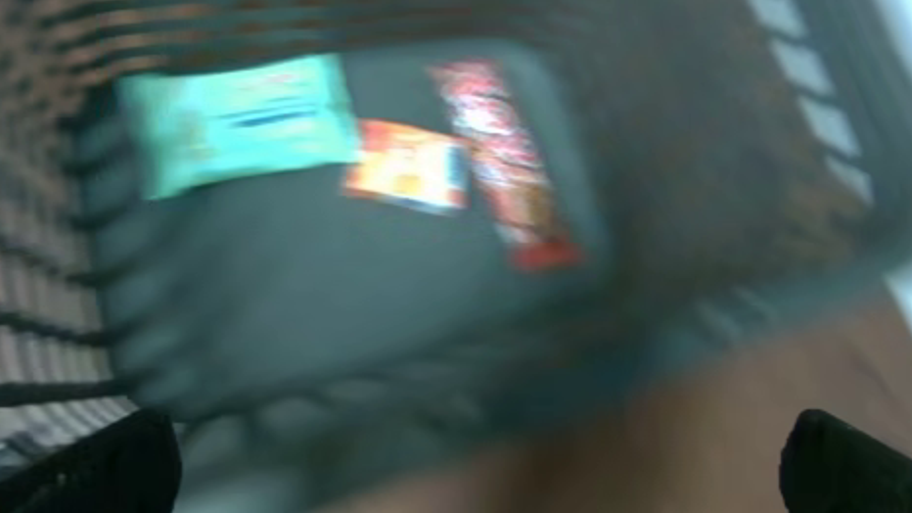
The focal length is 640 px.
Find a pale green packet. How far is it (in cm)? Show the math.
Position in the image: (261, 120)
Edge pixels: (139, 139), (349, 98)
Size in the image = sqrt((349 - 139)**2 + (139 - 98)**2) = 214 px
Physical size ~ 14.0 cm
Depth = focal length * physical size / size in the image = 640 * 14.0 / 214 = 41.9 cm
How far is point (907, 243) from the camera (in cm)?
26.6
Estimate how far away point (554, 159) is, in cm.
50.4
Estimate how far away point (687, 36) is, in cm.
39.6
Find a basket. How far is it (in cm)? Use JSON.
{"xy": [296, 308], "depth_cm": 41.5}
